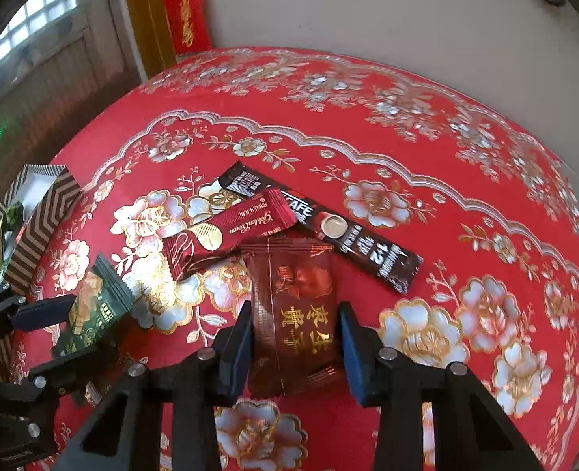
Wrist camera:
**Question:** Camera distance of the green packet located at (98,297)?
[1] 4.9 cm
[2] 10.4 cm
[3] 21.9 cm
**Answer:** 2

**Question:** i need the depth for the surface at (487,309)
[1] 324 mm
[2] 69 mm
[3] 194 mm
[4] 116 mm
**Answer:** 4

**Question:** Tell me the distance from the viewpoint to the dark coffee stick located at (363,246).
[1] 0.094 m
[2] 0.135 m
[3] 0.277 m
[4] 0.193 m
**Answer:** 2

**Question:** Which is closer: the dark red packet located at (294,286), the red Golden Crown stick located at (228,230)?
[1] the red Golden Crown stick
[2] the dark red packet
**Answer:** 2

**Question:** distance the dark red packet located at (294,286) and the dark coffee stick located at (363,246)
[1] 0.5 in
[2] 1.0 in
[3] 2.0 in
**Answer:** 3

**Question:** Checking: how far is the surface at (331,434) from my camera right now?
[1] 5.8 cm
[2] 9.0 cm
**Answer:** 2

